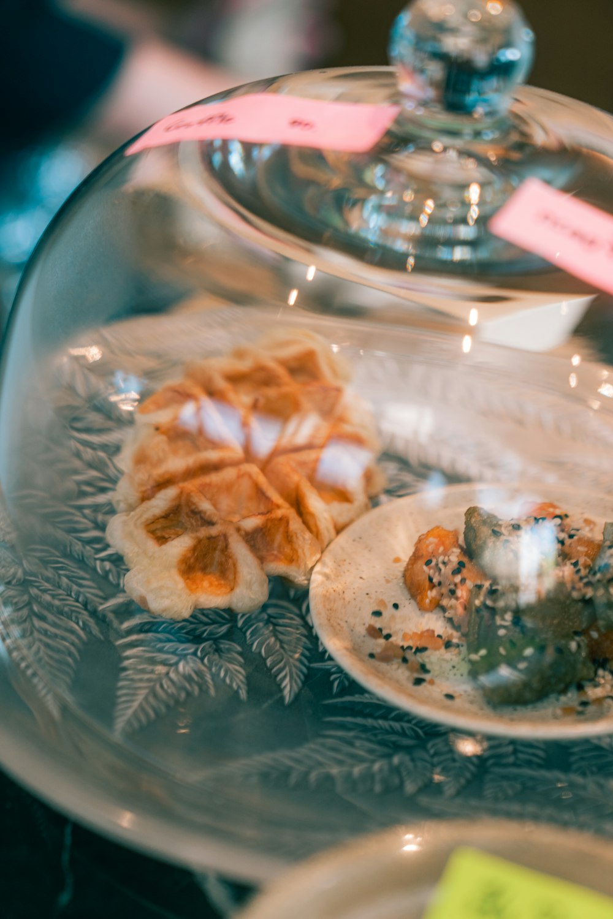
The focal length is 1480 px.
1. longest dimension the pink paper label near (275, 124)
8.6cm.
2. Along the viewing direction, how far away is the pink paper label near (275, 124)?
47.3cm.
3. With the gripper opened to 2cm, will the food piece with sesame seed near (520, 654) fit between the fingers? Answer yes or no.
No.
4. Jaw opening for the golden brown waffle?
10.0cm.
